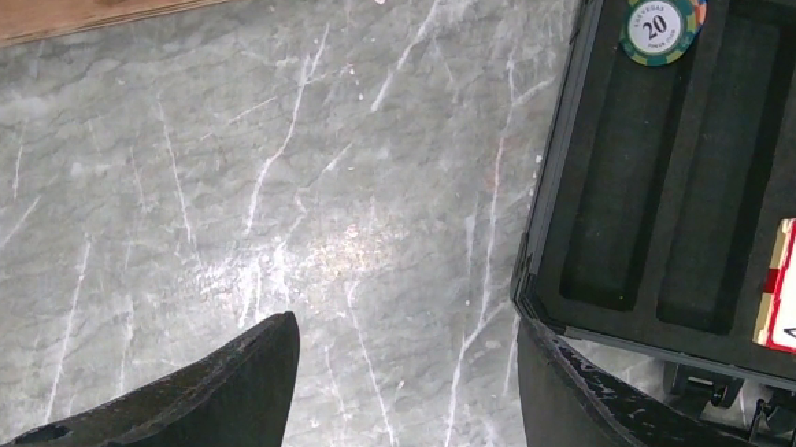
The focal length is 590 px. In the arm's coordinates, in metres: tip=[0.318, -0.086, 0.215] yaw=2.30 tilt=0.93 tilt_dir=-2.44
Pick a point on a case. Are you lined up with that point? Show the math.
Case: at (622, 215)
Where the gripper would land if lowered vertically: (406, 303)
Gap right in the image ≈ 0.117 m
Gap up in the image ≈ 0.050 m
Image right, in the arm's axes = (cos(yaw), sin(yaw)) = (cos(2.30), sin(2.30)) = (-0.666, 0.746)
Image up, in the arm's axes = (-sin(yaw), cos(yaw)) = (-0.746, -0.666)
Move = gap right · image right + gap up · image up = 0.117 · (-0.666, 0.746) + 0.050 · (-0.746, -0.666) = (-0.115, 0.054) m
New position = tip + move = (0.318, -0.086) + (-0.115, 0.054) = (0.203, -0.032) m
Length of the move = √((-0.115)² + 0.054²) = 0.127 m
Lined up (within 0.02 m)? 0.127 ≥ 0.02, so no
